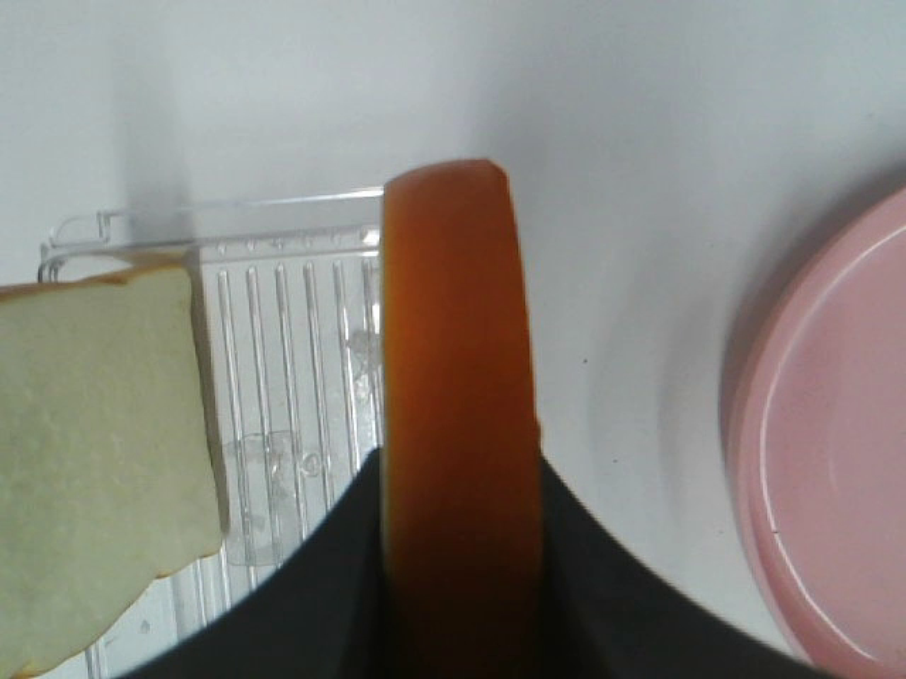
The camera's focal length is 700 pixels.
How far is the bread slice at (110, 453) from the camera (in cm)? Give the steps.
Physical size ≈ 10.5 cm
Edges: (110, 275), (110, 623)
Size in pixels = 623 - 275 = 348 px
Distance = focal length · physical size / size in pixels = 700 · 10.5 / 348 = 21.1 cm
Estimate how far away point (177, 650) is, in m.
0.064
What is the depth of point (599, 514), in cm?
26.9
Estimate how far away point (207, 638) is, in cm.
6.6
